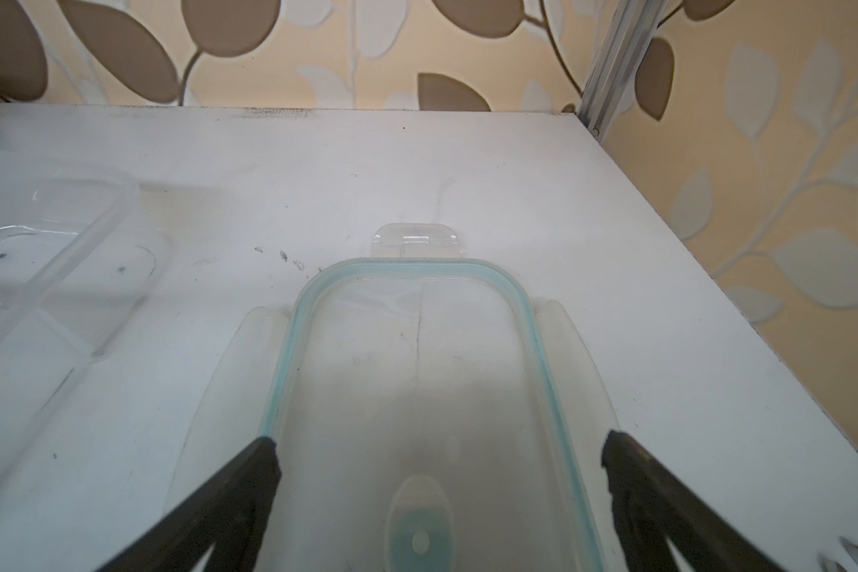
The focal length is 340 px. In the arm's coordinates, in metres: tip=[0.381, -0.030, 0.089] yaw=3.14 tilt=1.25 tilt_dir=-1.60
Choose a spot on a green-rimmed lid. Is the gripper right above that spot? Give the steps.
Green-rimmed lid: pixel (417, 346)
Going straight down, the gripper lands at: (423, 521)
Gap right in the picture: about -0.007 m
Gap up in the picture: about 0.084 m
Picture right, in the arm's axes = (cos(yaw), sin(yaw)) = (cos(3.14), sin(3.14)) = (-1.000, 0.002)
Picture up, in the arm's axes = (-sin(yaw), cos(yaw)) = (-0.002, -1.000)
Move = gap right * picture right + gap up * picture up = -0.007 * (-1.000, 0.002) + 0.084 * (-0.002, -1.000) = (0.007, -0.084) m
New position = tip + move = (0.381, -0.030) + (0.007, -0.084) = (0.388, -0.114) m
Length of the move = sqrt(0.007^2 + (-0.084)^2) = 0.084 m
Lined up (within 0.02 m)? 0.084 >= 0.02, so no
